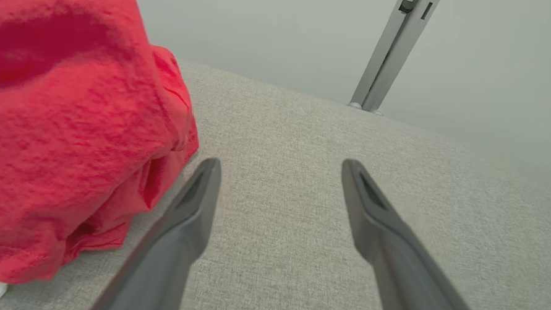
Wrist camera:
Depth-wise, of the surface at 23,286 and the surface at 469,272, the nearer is the surface at 23,286.
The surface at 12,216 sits 13.1 centimetres from the camera.
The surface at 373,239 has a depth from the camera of 7.8 centimetres.
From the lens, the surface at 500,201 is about 34.0 centimetres away.
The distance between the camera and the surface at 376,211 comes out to 8.0 centimetres.
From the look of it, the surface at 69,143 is 13.5 centimetres from the camera.
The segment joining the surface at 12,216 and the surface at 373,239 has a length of 15.4 centimetres.
